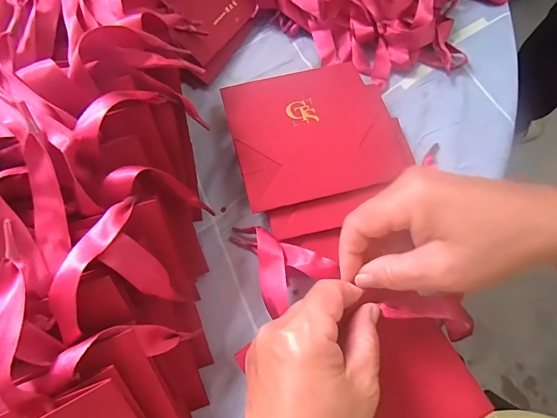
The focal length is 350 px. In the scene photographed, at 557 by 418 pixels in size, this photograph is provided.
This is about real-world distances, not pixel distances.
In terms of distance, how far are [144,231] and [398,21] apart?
35.2 centimetres

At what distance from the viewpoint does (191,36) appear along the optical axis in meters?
0.362

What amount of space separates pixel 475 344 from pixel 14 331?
1.283 meters

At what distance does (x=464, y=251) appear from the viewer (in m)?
0.186

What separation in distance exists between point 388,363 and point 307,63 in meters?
0.308

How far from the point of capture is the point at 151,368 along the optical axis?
0.204m

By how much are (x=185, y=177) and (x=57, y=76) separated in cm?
10.6

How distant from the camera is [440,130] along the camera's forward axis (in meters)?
0.359

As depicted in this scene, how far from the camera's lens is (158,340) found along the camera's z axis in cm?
20.8

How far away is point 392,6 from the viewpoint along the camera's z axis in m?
0.375

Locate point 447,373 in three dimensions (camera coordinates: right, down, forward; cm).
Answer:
(12.4, 12.1, 26.0)

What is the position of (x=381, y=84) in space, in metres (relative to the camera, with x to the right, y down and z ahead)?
(0.111, -0.135, 0.380)

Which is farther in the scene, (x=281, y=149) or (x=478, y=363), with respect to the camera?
(x=478, y=363)

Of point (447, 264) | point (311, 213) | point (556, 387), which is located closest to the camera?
point (447, 264)

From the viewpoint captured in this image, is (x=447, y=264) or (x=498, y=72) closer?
(x=447, y=264)

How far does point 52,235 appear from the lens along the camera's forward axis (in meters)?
0.196

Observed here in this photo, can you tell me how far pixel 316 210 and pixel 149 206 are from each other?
5.28 inches

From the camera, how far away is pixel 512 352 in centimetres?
109.1

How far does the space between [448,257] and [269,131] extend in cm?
18.4

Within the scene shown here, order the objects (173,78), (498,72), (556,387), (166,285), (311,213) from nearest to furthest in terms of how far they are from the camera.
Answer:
(166,285) < (173,78) < (311,213) < (498,72) < (556,387)

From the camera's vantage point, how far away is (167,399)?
21.3cm

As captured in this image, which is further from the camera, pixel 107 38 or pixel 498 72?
pixel 498 72

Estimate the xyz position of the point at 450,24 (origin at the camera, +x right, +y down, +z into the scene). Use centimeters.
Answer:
(19.8, -21.4, 40.8)
